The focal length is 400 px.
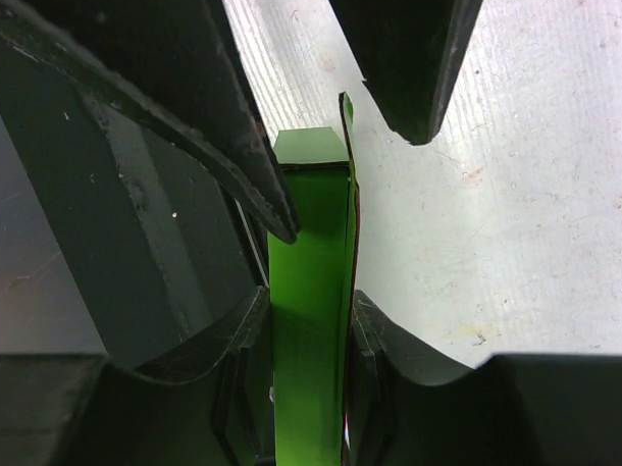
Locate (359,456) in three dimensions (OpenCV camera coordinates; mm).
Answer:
(12, 53, 95)

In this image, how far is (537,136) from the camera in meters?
0.212

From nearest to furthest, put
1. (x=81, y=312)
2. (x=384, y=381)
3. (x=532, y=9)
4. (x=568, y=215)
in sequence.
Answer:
(x=384, y=381) < (x=532, y=9) < (x=568, y=215) < (x=81, y=312)

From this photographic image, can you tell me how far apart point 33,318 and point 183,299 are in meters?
0.131

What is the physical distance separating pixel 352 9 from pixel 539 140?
165 millimetres

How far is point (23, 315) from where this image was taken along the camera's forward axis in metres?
0.307

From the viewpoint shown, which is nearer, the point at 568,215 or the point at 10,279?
the point at 568,215

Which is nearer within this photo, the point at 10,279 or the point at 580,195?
the point at 580,195

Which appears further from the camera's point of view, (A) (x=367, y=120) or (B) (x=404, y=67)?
(A) (x=367, y=120)

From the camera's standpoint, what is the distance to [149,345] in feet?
0.960

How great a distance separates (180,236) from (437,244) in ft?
0.535

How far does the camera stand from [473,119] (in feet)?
0.707

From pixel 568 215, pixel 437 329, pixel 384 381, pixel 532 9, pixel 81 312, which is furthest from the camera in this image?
pixel 81 312

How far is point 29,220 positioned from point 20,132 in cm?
6.2

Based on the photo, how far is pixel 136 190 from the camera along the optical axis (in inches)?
10.30

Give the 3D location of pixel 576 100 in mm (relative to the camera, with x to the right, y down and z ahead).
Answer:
(137, -68, 204)

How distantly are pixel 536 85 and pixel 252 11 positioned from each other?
15.7cm

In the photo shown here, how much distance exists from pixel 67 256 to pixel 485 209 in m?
0.281

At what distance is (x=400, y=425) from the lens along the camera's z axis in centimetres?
6.5

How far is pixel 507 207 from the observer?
224 millimetres

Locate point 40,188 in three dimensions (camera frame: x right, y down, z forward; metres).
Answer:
(-0.188, -0.031, 0.274)

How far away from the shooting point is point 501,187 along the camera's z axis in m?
0.222

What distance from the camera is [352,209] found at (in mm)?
110
